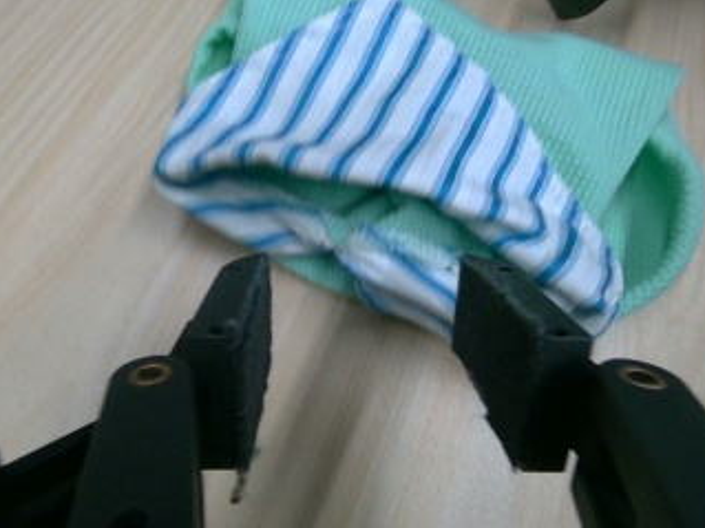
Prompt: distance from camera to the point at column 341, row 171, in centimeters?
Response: The camera is 14.0 cm from the point at column 341, row 171.

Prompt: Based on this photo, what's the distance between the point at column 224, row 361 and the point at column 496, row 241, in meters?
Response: It's about 0.095 m.

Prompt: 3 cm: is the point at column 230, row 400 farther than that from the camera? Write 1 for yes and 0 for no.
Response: 1

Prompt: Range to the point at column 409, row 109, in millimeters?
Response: Maybe 151 mm.

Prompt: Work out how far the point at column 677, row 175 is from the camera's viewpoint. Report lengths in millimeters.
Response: Its depth is about 163 mm.

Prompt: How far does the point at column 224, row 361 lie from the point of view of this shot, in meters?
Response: Estimated at 0.071 m.

